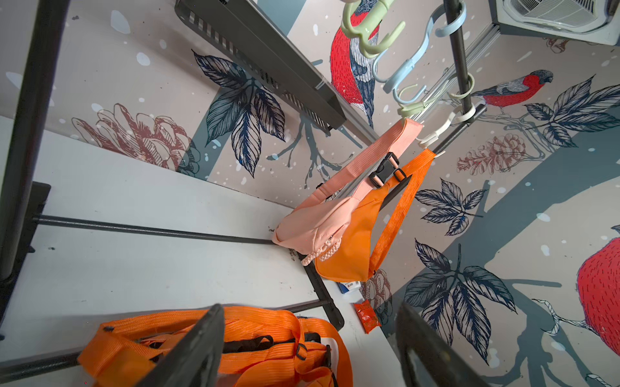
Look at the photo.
Prompt: Camera view: the strap near 397,139 left or right of the gripper?
Options: left | right
Response: right

Prompt: how far do I still have to push forward to be even with the bag near 311,230
Options: 23.5 inches | 12.1 inches
Response: 12.1 inches

Prompt: What's the remaining forward stroke to the strap near 397,139?
Options: 21.6 inches | 14.0 inches | 51.5 inches | 33.4 inches
Response: 14.0 inches

